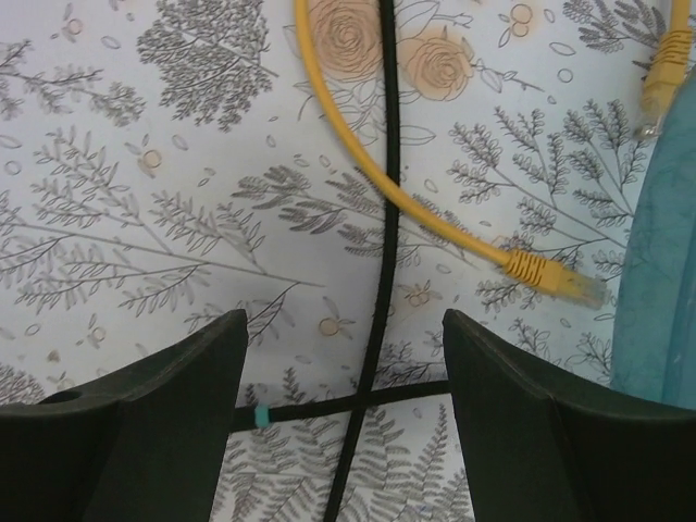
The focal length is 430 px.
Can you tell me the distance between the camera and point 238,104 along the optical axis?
18.4cm

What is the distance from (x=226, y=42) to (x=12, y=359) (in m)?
0.172

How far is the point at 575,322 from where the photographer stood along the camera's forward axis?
0.192m

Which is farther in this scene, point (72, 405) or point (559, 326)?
point (559, 326)

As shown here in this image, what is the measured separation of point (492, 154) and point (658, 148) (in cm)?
7.2

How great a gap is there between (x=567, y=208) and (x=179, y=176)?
171mm

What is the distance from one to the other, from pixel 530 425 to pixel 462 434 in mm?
50

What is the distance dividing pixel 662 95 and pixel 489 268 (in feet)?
0.328

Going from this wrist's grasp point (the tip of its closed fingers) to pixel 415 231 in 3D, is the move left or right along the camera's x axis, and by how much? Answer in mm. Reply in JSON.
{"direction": "right", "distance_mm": 31}

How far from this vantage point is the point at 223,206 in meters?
0.188

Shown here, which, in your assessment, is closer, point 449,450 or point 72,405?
point 72,405

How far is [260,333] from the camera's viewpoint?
0.192m

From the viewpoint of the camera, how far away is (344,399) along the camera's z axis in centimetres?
18.6

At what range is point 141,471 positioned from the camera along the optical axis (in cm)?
7.5

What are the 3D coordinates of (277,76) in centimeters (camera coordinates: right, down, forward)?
(-3.0, -8.1, 18.3)

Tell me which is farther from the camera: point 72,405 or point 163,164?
point 163,164

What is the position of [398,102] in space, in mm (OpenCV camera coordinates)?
(21, -70, 182)

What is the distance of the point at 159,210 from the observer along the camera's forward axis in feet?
0.617

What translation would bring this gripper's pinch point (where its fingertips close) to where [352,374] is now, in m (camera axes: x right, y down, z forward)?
(0.003, 0.030, 0.045)

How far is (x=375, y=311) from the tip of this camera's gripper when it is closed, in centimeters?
4.2

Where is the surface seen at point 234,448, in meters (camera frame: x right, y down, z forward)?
(-0.053, 0.085, 0.197)

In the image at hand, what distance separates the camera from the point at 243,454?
0.197 m

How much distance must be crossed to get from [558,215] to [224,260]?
0.149 meters

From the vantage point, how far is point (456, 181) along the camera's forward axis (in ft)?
0.613

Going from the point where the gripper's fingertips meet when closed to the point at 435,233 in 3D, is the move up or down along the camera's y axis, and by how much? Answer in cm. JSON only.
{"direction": "up", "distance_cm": 3.3}
